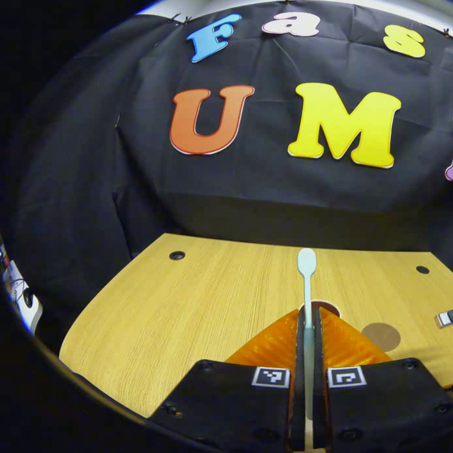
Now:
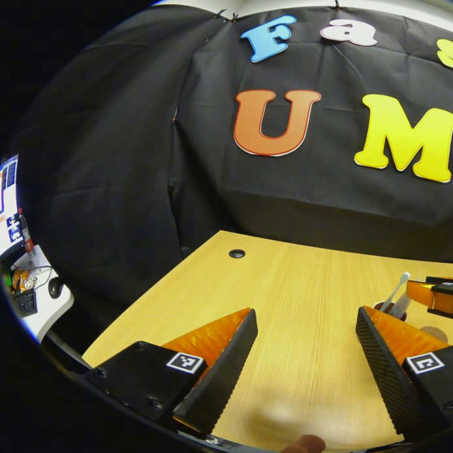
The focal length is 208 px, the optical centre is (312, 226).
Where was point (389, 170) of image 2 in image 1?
[325, 159]
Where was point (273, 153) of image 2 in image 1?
[207, 151]
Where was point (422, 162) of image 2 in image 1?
[361, 148]
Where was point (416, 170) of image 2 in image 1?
[354, 156]
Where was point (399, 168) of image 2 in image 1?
[336, 155]
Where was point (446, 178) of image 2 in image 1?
[389, 163]
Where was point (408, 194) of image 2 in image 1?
[348, 183]
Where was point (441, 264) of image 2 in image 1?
[394, 253]
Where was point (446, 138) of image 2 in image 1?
[386, 121]
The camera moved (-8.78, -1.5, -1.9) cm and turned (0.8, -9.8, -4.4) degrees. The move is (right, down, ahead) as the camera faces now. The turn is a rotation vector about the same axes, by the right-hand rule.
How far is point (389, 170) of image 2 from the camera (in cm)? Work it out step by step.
In image 1: (325, 159)
Lens distortion: too large to triangulate
Estimated depth ≈ 63.0 cm
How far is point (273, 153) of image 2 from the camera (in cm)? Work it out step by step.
In image 1: (207, 151)
Lens distortion: too large to triangulate
Estimated depth ≈ 64.3 cm
